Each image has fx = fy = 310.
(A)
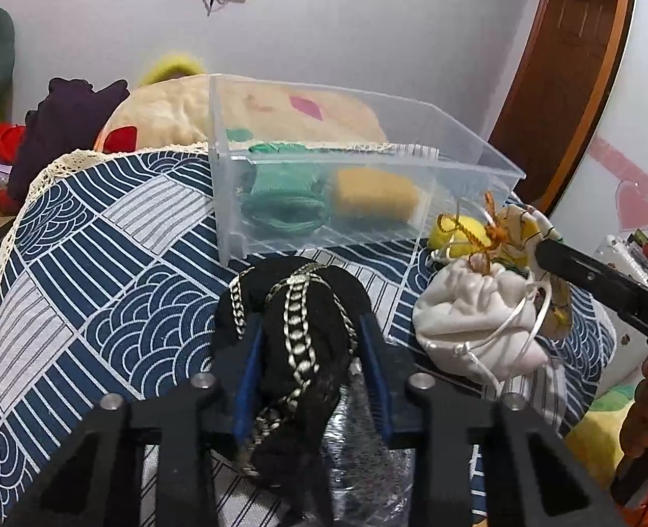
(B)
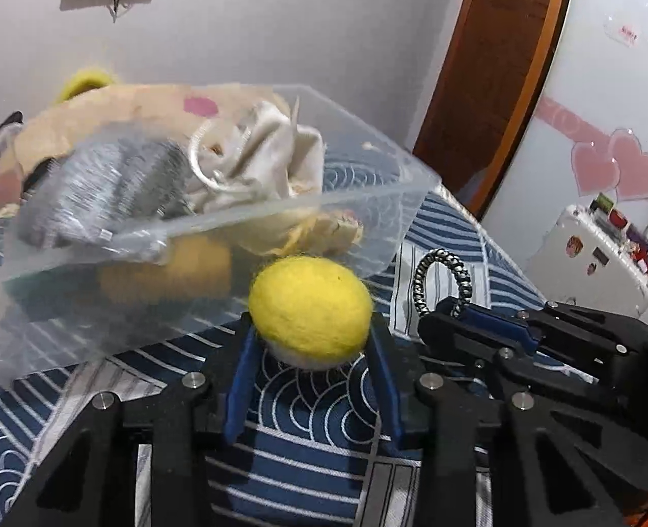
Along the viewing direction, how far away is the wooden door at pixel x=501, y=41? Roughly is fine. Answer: About 1.35 metres
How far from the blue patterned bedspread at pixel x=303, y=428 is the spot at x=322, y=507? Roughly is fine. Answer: About 0.04 metres
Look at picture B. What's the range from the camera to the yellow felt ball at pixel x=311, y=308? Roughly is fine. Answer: About 0.10 metres
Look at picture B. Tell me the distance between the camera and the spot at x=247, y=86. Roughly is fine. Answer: About 0.73 metres
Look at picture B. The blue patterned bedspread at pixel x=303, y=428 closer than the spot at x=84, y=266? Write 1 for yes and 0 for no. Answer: 0
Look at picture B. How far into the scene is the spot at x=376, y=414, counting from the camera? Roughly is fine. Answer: About 0.13 metres
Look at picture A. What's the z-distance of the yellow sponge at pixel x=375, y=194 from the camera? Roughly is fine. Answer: About 0.19 metres
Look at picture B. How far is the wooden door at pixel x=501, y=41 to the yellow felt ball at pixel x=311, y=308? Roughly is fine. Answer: About 2.18 metres
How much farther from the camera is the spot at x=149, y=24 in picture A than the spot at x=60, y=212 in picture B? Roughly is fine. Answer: 0.83 metres
